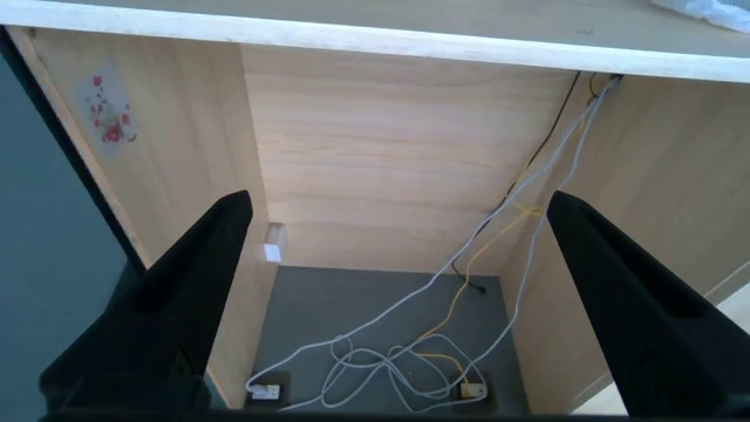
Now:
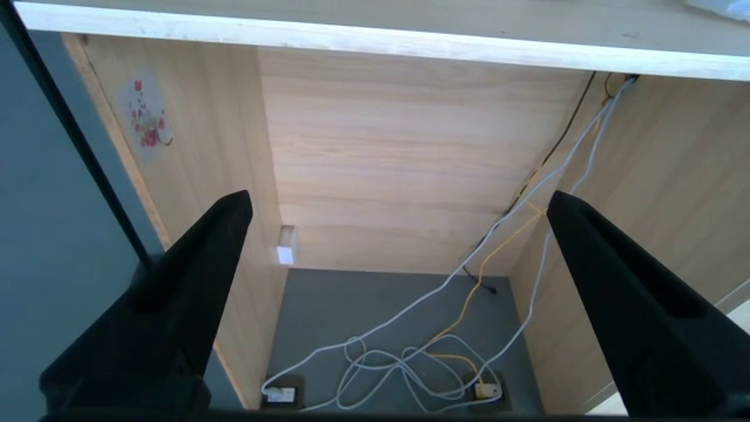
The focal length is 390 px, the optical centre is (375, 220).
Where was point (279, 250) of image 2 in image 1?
[266, 247]
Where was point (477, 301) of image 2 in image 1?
[465, 300]
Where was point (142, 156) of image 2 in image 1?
[103, 151]
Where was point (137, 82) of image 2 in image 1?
[96, 77]
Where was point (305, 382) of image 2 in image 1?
[290, 380]
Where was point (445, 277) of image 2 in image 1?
[432, 275]
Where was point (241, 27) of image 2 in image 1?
[182, 22]
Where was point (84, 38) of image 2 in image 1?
[32, 31]
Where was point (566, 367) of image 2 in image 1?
[551, 367]
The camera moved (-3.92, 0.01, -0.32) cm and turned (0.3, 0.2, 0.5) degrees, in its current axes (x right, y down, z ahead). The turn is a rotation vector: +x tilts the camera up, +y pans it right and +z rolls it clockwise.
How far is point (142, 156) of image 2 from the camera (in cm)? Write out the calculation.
Match in image 1: (103, 151)
Lens distortion: small
Without the rotation = (103, 151) rotated by (-0.3, -0.2, -0.5) degrees = (101, 155)
Disparity in x = 101 - 142 = -41 px
Pixels from centre = 101 - 375 = -274 px
Depth = (focal length * move right - pixels from centre * move ahead) / disparity = (390 * (-3.92) - (-274) * (-0.32)) / (-41) = (-1528.8 - 87.68) / (-41) = -1616.48 / (-41) = 39.4 cm
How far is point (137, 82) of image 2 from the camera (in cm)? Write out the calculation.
Match in image 1: (96, 77)
Lens distortion: small
Without the rotation = (96, 77) rotated by (-0.3, -0.2, -0.5) degrees = (93, 81)
Disparity in x = 93 - 137 = -44 px
Pixels from centre = 93 - 375 = -282 px
Depth = (focal length * move right - pixels from centre * move ahead) / disparity = (390 * (-3.92) - (-282) * (-0.32)) / (-44) = (-1528.8 - 90.24) / (-44) = -1619.04 / (-44) = 36.8 cm
